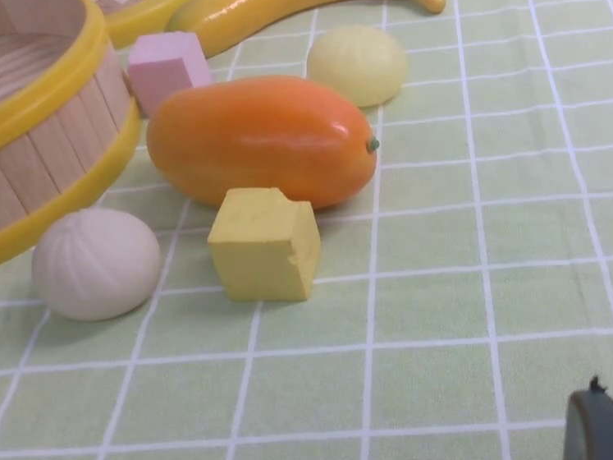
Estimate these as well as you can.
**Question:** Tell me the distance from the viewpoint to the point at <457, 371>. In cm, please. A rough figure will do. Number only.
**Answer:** 27

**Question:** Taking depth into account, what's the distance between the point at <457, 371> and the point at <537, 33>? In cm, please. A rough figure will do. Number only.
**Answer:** 26

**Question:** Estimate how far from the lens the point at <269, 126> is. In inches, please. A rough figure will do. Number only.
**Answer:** 13

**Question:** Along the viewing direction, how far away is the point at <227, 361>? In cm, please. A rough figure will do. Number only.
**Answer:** 30

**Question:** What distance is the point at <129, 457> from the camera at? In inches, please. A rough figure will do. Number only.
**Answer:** 11

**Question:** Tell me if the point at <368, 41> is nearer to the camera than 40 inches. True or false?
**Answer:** True.

